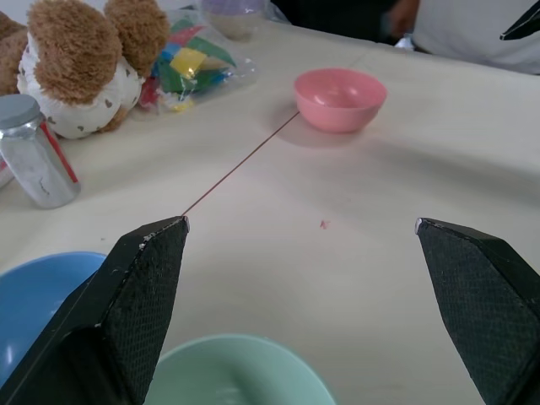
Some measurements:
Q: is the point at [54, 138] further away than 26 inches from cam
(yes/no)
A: No.
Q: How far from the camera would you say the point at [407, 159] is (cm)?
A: 39.7 centimetres.
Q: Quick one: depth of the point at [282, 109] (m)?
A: 0.465 metres.
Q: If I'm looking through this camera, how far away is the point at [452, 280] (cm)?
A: 8.3 centimetres.
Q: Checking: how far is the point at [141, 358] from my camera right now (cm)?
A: 6.8 centimetres.
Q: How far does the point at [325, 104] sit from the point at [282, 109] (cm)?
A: 6.0 centimetres.
